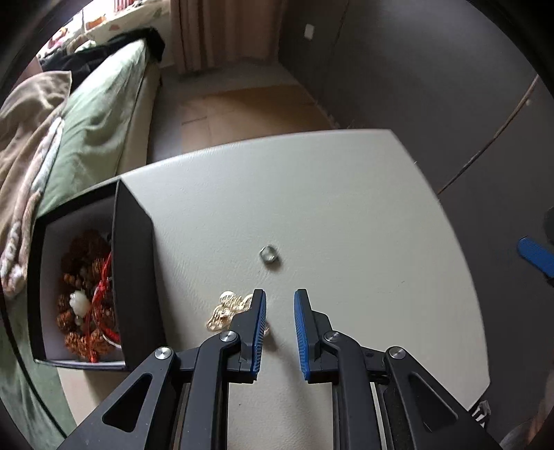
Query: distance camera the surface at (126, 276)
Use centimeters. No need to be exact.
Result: 10
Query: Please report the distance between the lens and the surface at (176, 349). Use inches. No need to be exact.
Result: 5
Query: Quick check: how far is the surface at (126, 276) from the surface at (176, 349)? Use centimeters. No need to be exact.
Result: 7
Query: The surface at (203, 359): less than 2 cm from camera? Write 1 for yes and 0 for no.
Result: 0
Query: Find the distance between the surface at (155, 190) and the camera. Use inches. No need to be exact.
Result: 7
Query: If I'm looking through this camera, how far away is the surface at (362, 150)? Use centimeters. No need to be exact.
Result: 21
